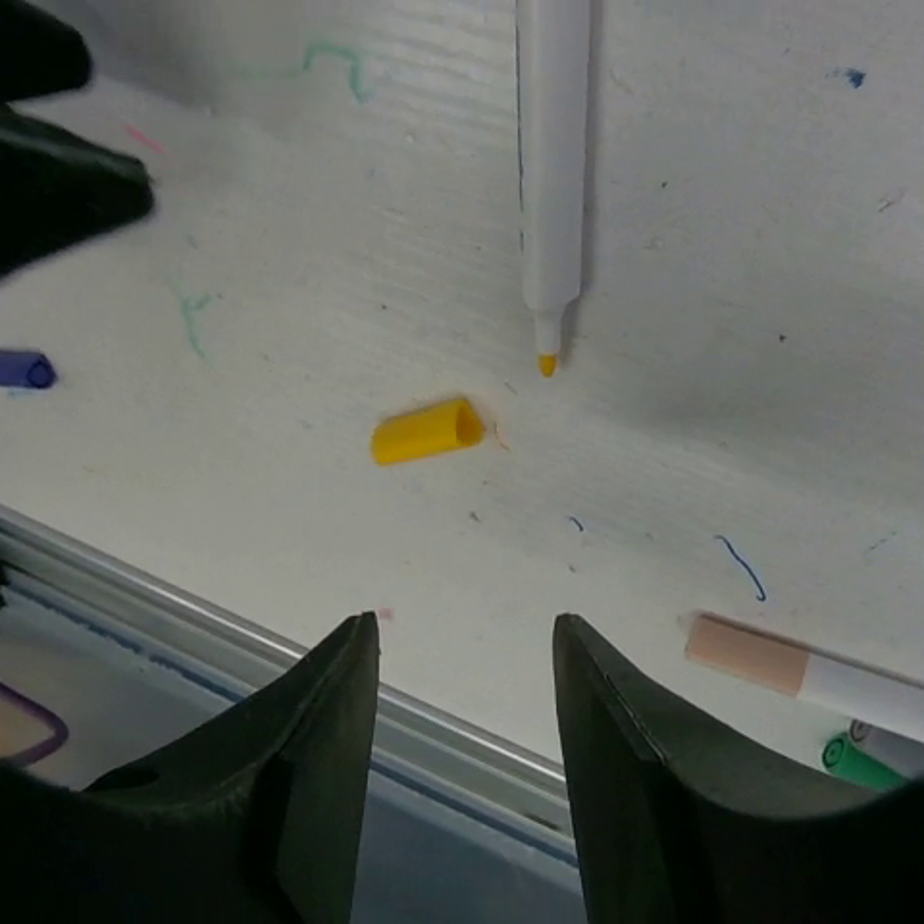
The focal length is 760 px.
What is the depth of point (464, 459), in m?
0.21
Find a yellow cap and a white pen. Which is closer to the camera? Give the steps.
Yellow cap: pixel (441, 428), depth ~ 19.5 cm
White pen: pixel (547, 220), depth ~ 14.9 cm
Depths: 14.9 < 19.5
Answer: white pen
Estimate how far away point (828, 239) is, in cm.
13.9
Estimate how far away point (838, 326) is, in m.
0.15
